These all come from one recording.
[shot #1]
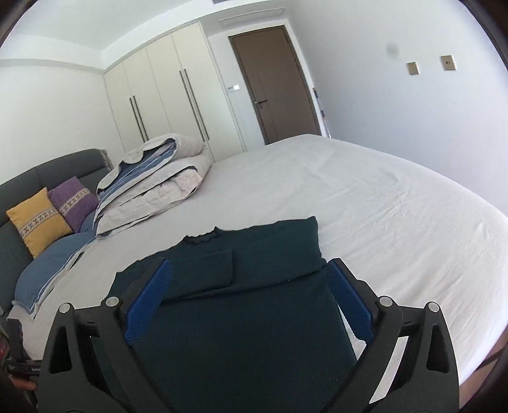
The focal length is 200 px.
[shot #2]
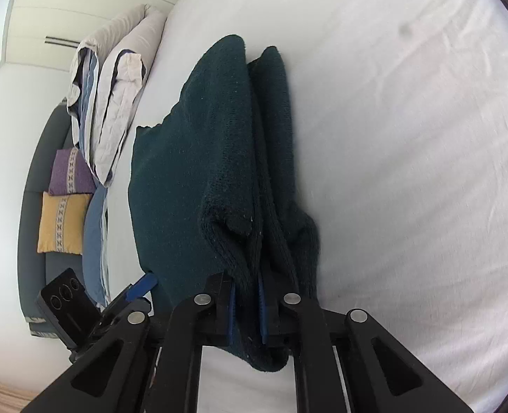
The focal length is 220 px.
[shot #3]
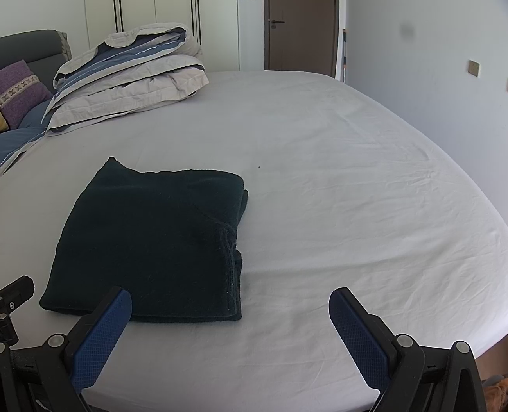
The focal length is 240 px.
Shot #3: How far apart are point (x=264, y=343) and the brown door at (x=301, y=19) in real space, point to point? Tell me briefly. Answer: Roughly 305.6 cm.
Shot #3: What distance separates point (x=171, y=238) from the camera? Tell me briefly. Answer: It's about 25.7 cm away.
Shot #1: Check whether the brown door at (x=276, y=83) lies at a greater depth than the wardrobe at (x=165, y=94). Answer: Yes
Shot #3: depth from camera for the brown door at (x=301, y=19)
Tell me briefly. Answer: Approximately 214.9 cm.
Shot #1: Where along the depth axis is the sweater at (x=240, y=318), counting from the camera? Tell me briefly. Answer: Depth: 24.5 cm.
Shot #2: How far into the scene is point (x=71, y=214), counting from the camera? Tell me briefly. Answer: Maybe 99.5 cm.
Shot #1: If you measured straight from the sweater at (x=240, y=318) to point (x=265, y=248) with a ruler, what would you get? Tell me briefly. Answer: It comes to 14.9 cm.
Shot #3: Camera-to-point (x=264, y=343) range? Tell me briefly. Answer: Depth: 19.9 cm.
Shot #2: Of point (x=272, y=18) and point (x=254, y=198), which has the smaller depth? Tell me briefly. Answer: Point (x=254, y=198) is in front.
